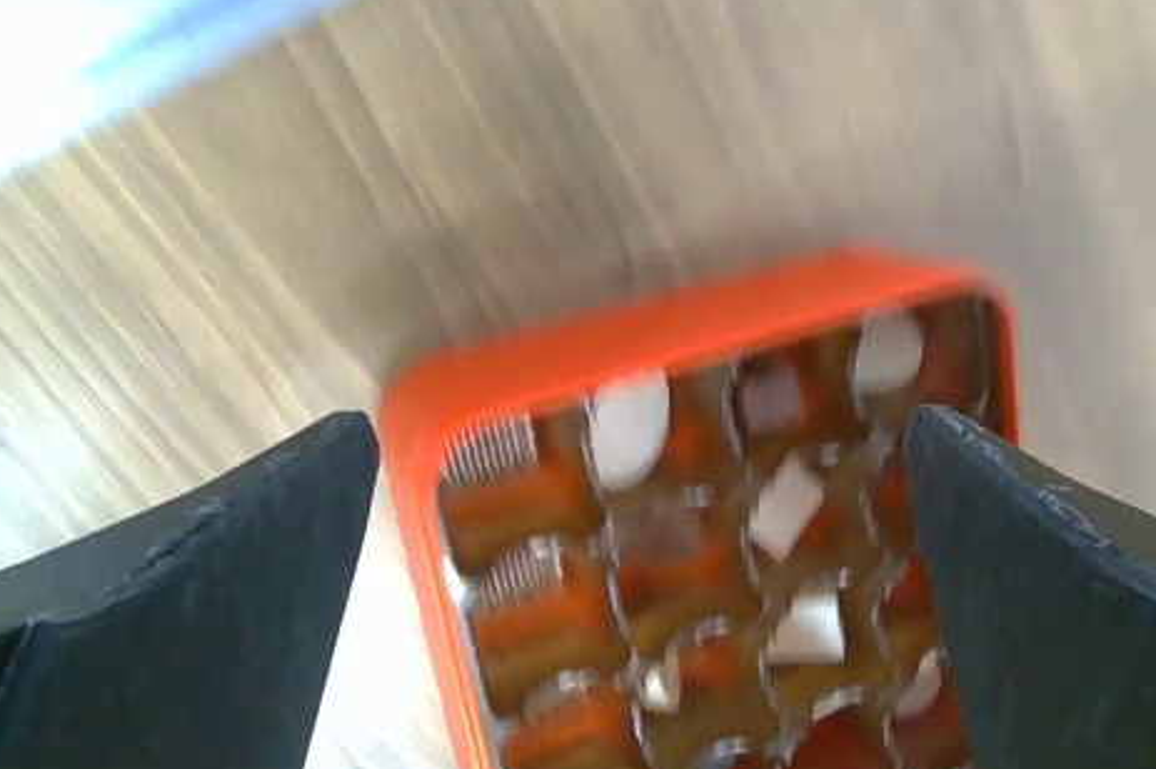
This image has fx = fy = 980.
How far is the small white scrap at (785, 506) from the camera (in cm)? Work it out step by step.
Actual size ≈ 2.7 cm
Opposite edges: (759, 546), (809, 471)
Apparent size = √((809 − 759)² + (546 − 471)²) = 90 px
Depth = focal length × actual size ÷ apparent size = 980 × 2.7 ÷ 90 = 29.4 cm
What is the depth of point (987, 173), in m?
0.351
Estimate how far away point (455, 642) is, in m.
0.244
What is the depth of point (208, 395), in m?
0.259
